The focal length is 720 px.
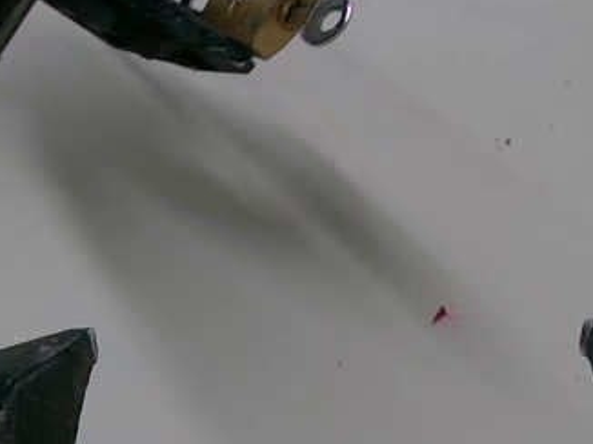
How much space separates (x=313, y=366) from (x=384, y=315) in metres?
0.03

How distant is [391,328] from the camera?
19.9 cm

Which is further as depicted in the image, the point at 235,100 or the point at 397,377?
the point at 235,100

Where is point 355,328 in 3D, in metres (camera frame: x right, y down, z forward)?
(0.017, 0.030, 0.200)

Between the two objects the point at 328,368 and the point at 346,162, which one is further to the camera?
the point at 346,162

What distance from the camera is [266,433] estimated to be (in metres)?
0.18

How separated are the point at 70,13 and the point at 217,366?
0.333ft

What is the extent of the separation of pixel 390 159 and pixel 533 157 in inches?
1.88

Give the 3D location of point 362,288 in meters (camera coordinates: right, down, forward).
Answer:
(0.020, 0.020, 0.210)

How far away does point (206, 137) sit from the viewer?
26.0cm

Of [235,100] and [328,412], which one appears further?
[235,100]

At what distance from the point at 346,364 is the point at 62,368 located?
0.11m

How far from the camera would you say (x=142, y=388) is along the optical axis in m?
0.19

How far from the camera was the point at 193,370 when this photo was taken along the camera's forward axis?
0.626 feet

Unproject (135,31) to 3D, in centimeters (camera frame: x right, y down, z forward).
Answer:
(-4.2, -4.9, 18.8)

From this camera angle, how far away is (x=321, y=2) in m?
0.19

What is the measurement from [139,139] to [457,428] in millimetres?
151

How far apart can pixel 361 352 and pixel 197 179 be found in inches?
3.45

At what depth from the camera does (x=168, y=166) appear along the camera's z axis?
9.80 inches

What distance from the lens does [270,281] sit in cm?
21.3

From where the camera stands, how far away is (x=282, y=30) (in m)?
0.19
